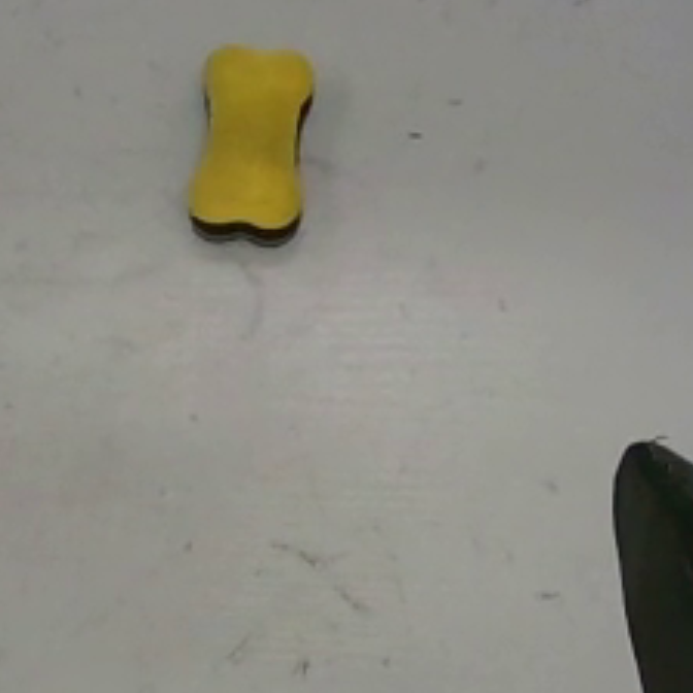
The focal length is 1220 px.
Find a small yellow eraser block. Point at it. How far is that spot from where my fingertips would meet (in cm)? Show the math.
Where the fingertips would meet: at (286, 469), depth ≈ 14.9 cm
Small yellow eraser block: at (245, 193), depth ≈ 42.4 cm
Forward = object depth - fingertip depth = 42.4 - 14.9 = 27.5 cm
Right of the fingertips ≈ -2.6 cm
Down from the fingertips ≈ -6.6 cm
Distance = sqrt(forward^2 + right^2 + down^2) = sqrt(27.5^2 + (-2.6)^2 + (-6.6)^2) = 28.4 cm
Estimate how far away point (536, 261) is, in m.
0.440
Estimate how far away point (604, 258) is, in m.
0.442
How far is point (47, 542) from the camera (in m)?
0.398
